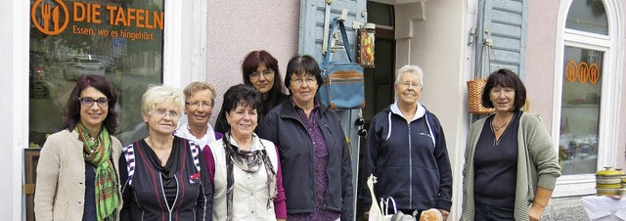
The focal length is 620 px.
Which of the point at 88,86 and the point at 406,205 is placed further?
the point at 406,205

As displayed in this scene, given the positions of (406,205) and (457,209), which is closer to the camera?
(406,205)

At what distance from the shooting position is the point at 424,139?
3.80 m

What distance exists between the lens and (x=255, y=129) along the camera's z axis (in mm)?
3559

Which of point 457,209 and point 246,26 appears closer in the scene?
point 246,26

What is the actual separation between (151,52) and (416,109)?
1.80m

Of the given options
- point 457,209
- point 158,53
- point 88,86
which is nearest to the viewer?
point 88,86

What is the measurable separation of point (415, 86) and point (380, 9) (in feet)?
8.05

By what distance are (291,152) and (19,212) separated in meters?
1.61

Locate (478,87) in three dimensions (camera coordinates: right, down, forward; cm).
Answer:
(147, -20, 552)

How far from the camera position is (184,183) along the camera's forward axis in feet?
9.66

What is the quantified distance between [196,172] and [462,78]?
3.36m

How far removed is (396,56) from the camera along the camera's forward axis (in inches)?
240

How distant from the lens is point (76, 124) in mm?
2893

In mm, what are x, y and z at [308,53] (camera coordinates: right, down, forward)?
(-33, -426, 4625)

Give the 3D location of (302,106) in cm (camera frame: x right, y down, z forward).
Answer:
(-6, -3, 356)

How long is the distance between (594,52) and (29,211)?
6.37 meters

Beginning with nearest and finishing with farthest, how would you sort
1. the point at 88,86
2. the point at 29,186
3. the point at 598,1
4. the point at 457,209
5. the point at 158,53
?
the point at 88,86, the point at 29,186, the point at 158,53, the point at 457,209, the point at 598,1

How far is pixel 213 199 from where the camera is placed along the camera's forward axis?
3123 millimetres

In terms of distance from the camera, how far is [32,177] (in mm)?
3541

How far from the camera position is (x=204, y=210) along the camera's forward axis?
10.0ft

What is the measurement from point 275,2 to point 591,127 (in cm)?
479

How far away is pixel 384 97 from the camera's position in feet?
20.6
